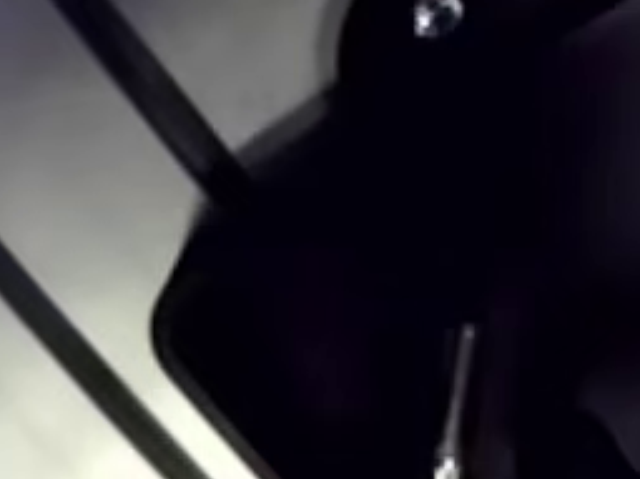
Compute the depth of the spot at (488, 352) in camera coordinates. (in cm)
17.9 centimeters
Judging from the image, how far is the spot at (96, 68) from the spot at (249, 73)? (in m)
0.028 meters
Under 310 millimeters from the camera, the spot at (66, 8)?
Yes
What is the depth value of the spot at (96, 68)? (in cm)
17.1 centimeters
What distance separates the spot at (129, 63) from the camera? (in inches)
6.8 inches
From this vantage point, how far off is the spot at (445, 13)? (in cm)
15.2 centimeters
